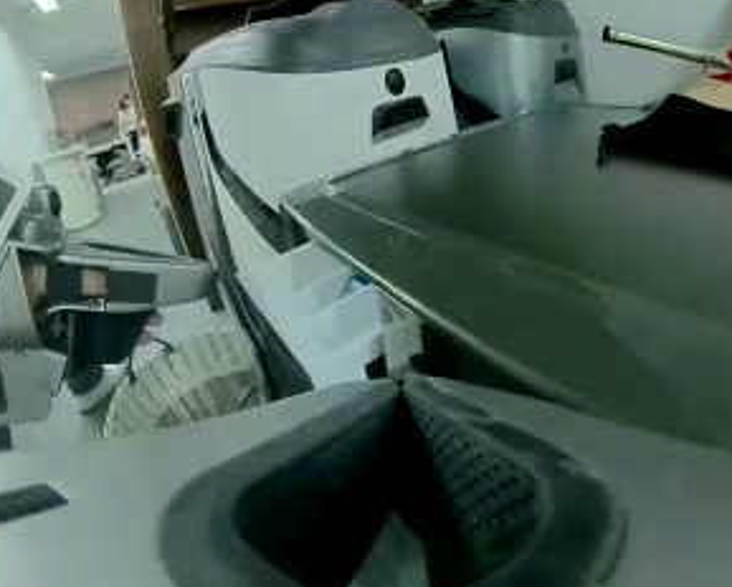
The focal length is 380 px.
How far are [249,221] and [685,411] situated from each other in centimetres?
73.0

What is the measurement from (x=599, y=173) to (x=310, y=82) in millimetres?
474

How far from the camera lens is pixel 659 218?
20.3 cm

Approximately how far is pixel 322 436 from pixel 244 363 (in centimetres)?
97.2

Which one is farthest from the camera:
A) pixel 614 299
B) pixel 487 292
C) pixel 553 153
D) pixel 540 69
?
pixel 540 69

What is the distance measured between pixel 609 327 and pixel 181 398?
3.377 feet

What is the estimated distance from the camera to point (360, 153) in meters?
0.642

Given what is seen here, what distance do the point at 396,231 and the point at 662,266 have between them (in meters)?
0.166

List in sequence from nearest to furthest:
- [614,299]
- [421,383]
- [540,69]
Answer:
[421,383] < [614,299] < [540,69]

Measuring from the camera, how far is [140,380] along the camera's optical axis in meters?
0.880

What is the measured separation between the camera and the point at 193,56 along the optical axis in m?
0.686

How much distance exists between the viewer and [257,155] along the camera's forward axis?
638mm

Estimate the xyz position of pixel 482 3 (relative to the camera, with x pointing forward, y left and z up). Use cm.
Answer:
(85.8, -32.7, 82.5)

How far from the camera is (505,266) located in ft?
0.653

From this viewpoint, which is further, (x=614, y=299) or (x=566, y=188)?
(x=566, y=188)

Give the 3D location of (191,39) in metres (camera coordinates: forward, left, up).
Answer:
(1.368, 0.803, 1.053)

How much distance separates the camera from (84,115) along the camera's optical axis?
164.81 inches

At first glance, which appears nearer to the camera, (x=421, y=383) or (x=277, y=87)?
(x=421, y=383)

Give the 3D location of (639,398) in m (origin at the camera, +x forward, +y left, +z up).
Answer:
(0.116, -0.092, -0.041)

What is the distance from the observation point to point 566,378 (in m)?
0.133

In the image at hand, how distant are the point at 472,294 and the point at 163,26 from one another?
1642 millimetres

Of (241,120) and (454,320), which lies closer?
(454,320)

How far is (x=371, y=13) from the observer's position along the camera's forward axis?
0.565 meters
